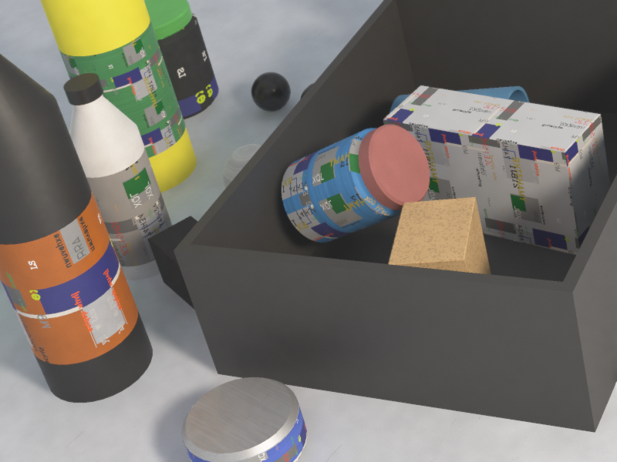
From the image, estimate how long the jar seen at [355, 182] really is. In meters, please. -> 0.118
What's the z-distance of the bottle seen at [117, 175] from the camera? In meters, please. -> 1.131
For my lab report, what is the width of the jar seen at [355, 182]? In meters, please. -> 0.069
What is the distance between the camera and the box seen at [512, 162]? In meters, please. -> 1.052
